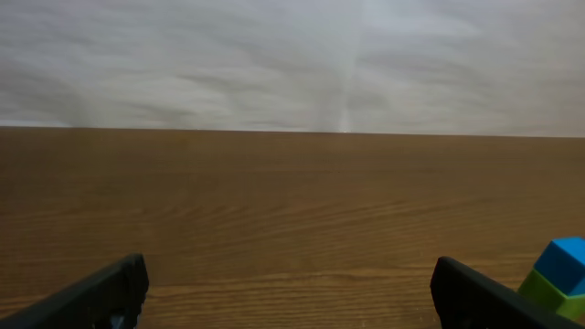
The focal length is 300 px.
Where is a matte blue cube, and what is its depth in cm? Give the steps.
Pixel: (559, 265)
Edge pixels: (559, 238), (559, 290)
Size in pixels = 290 - 238 = 52 px
Actual size ≈ 3.6 cm
Distance from the camera = focal length * actual size / size in pixels = 300 * 3.6 / 52 = 20.8 cm
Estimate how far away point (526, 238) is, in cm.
40.8
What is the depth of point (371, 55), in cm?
60.4
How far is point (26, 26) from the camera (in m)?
0.480
